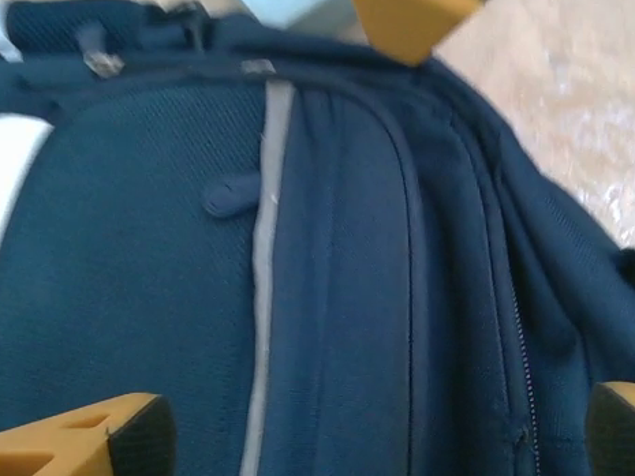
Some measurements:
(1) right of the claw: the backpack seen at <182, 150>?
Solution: no
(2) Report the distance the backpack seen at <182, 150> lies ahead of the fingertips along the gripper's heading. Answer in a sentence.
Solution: The remaining forward travel before the fingers are even with the backpack seen at <182, 150> is 11.4 cm.
